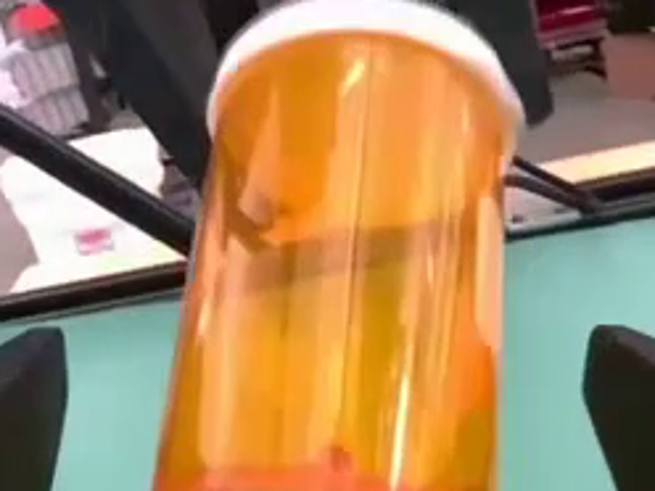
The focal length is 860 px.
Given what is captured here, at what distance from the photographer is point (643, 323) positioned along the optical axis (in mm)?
473

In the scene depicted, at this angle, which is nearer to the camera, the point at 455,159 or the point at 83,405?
the point at 455,159

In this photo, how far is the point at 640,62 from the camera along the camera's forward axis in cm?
336.7

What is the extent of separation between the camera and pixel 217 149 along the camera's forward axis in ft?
0.391

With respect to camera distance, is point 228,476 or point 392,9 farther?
point 392,9

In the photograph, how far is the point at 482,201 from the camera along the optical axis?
0.115 m

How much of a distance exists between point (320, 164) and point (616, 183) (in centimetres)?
55.3

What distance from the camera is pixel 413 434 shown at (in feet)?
0.319

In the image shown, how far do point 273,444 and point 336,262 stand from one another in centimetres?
2.3

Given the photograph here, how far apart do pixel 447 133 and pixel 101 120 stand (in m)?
2.501

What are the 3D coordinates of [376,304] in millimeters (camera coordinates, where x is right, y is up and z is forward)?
(5, -7, 101)

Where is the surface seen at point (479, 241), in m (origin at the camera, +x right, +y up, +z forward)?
(0.019, 0.001, 0.112)

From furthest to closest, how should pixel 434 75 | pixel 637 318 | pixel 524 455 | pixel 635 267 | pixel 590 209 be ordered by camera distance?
1. pixel 590 209
2. pixel 635 267
3. pixel 637 318
4. pixel 524 455
5. pixel 434 75

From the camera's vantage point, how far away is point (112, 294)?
0.615 metres

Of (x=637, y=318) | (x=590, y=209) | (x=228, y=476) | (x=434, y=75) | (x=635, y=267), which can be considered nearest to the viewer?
(x=228, y=476)

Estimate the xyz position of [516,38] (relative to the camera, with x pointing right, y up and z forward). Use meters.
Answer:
(0.028, 0.031, 0.129)

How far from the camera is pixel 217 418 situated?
0.320 ft

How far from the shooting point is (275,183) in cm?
10.8

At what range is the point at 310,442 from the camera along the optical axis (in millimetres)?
94

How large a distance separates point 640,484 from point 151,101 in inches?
3.58

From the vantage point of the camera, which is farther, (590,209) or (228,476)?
(590,209)

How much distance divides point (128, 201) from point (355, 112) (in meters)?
0.467
